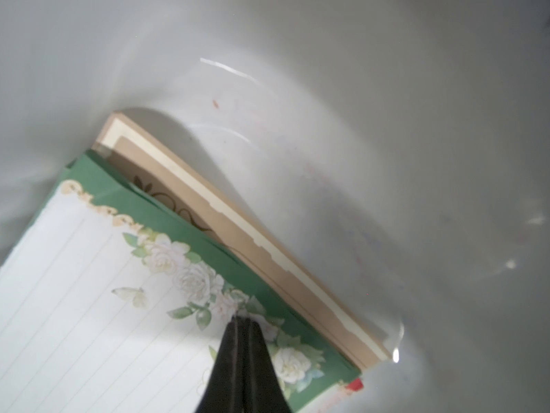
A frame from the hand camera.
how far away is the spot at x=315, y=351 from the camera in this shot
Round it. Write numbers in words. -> nine centimetres
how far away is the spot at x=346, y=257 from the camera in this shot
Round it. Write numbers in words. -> nine centimetres
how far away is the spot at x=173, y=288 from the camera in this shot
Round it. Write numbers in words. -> eight centimetres
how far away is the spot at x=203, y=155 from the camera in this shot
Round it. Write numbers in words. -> eight centimetres
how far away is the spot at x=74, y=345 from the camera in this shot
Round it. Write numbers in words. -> eight centimetres
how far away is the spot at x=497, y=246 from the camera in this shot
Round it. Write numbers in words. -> ten centimetres
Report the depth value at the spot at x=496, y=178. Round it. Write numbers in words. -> nine centimetres
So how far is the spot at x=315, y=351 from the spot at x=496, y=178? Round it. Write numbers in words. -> nine centimetres
